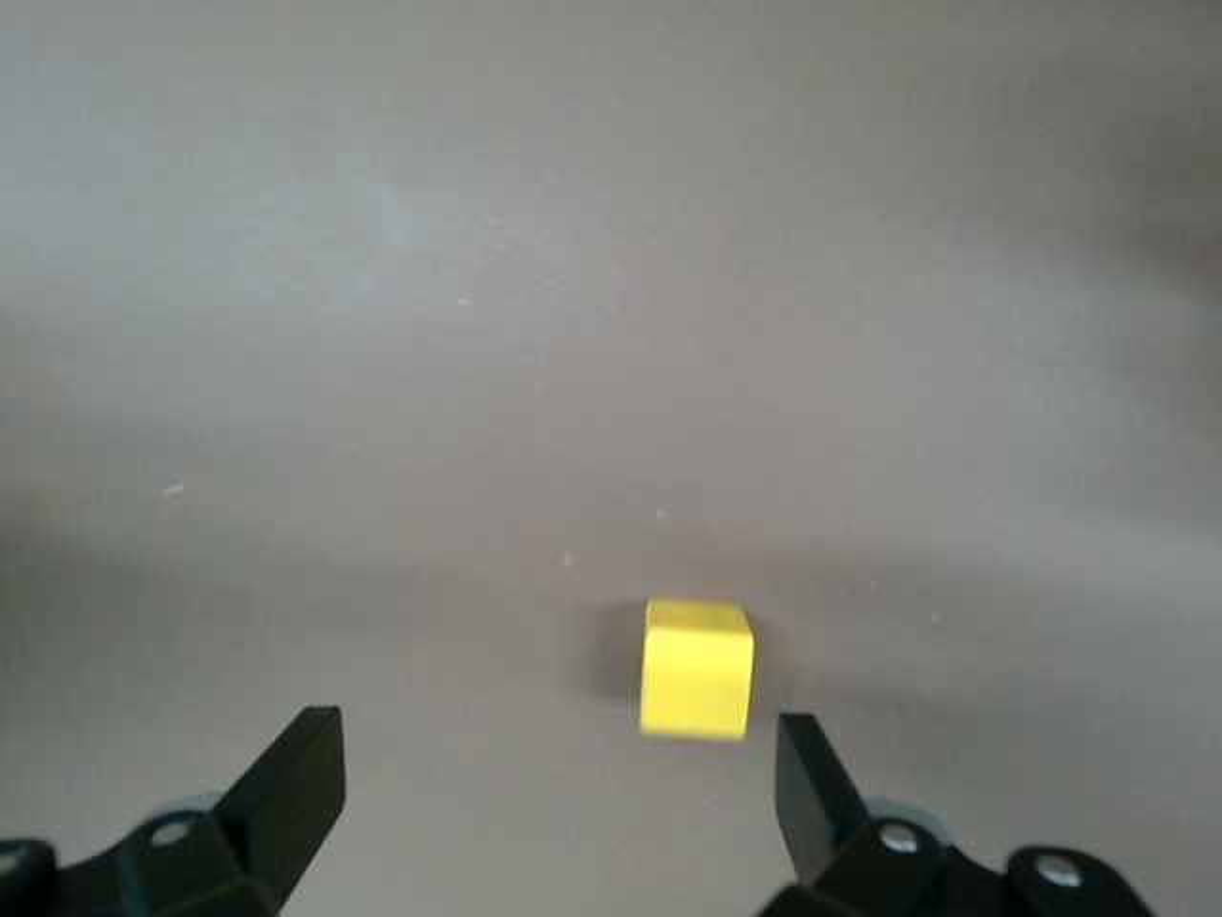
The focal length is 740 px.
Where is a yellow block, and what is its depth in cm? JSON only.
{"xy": [697, 640], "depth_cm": 33.5}
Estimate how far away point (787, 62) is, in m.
0.354
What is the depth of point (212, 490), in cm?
40.0
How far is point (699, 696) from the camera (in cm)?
33.7
